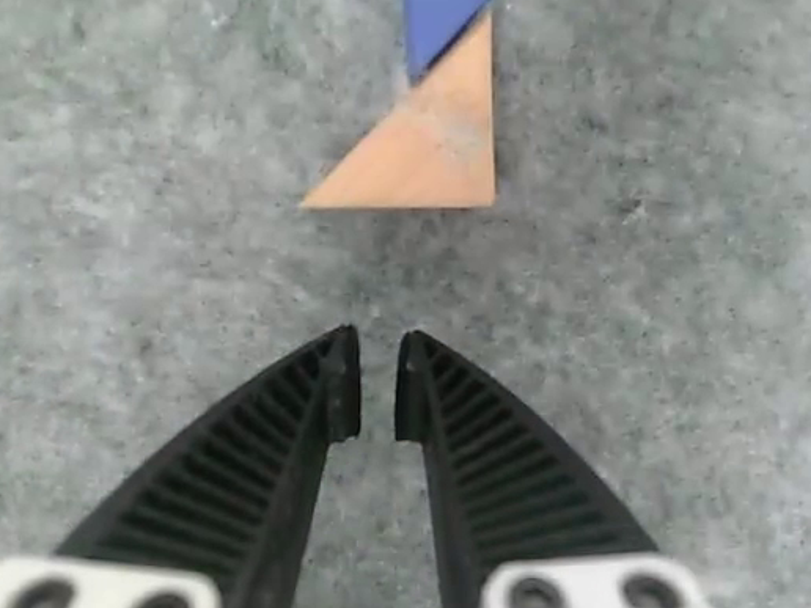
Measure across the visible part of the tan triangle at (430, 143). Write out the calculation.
True size ≈ 2.5 cm
Opposite edges: (393, 107), (492, 203)
Size in pixels = √((492 - 393)² + (203 - 107)²) = 138 px
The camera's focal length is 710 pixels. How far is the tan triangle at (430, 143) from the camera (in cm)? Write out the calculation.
Distance from the camera = focal length · true size / size in pixels = 710 · 2.5 / 138 = 12.9 cm
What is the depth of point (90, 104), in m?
0.128
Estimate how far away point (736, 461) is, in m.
0.148
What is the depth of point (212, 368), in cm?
13.3
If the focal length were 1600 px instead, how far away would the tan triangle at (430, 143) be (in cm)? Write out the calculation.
Distance from the camera = focal length · true size / size in pixels = 1600 · 2.5 / 138 = 29.0 cm
